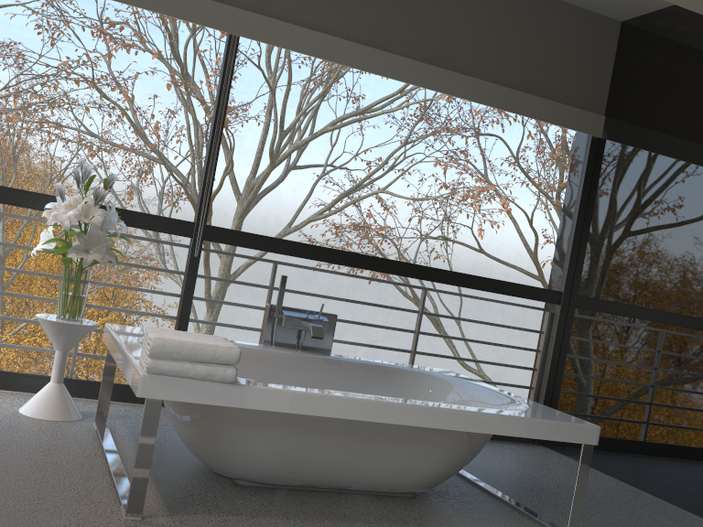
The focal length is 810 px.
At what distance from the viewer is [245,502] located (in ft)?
10.4

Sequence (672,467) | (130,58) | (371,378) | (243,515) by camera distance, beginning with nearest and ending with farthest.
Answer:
(243,515) → (371,378) → (672,467) → (130,58)

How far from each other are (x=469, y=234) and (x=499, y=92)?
7.01 feet

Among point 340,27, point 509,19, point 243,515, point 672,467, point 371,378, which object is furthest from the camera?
point 509,19

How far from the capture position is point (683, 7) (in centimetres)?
514

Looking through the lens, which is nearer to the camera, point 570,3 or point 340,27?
point 340,27

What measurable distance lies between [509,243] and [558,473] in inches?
121

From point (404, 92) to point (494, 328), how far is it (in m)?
12.2

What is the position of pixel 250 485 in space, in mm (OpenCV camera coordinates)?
(-425, 932, 3390)

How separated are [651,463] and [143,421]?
322cm

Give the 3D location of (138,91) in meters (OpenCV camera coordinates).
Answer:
(-1.66, -1.34, 6.33)

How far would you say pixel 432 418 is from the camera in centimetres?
316

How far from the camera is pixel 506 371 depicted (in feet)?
24.5

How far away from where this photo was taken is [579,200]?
18.5 feet

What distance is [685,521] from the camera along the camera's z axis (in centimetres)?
418

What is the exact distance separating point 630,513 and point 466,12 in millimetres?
3156

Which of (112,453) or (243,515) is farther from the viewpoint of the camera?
(112,453)

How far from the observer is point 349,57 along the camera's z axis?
4.93 metres

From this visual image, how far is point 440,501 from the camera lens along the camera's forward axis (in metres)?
3.70

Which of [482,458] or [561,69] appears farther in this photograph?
[561,69]

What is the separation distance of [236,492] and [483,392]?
1.41m

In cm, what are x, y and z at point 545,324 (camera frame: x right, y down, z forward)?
(231, 73, 969)

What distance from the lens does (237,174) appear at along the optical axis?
6399mm
